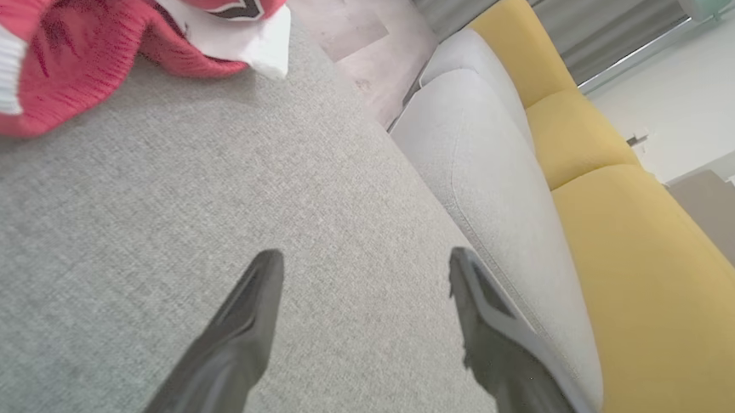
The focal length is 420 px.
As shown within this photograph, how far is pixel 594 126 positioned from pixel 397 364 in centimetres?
198.7

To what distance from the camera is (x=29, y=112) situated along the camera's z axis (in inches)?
4.79

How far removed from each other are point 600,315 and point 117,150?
3.565 feet

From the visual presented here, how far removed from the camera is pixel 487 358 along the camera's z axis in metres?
0.08

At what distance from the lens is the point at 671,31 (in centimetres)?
301.9

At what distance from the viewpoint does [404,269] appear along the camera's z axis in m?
0.26

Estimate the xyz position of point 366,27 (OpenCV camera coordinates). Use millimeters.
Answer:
(-5, -803, 1911)

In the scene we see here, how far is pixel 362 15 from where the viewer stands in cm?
196.6

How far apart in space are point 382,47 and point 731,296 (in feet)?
5.24

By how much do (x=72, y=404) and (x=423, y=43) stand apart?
2974 mm

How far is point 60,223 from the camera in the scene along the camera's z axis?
124 millimetres

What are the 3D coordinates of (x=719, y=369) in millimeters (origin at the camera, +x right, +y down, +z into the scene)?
(634, 293, 717)

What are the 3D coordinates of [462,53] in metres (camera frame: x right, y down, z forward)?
(0.402, -0.649, 1.800)

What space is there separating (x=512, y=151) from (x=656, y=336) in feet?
1.69

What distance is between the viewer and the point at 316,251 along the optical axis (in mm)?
207

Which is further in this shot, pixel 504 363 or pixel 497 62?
pixel 497 62

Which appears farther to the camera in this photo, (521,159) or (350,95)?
(521,159)

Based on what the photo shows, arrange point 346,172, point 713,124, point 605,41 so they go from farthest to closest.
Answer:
point 605,41 > point 713,124 > point 346,172

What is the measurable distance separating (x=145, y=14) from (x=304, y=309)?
0.13 m

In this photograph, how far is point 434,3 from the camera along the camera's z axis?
3.33 meters

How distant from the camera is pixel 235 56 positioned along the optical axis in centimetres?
20.9

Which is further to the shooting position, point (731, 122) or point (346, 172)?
point (731, 122)

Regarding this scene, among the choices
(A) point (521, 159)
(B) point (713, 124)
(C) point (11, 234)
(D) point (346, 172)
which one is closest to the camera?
(C) point (11, 234)
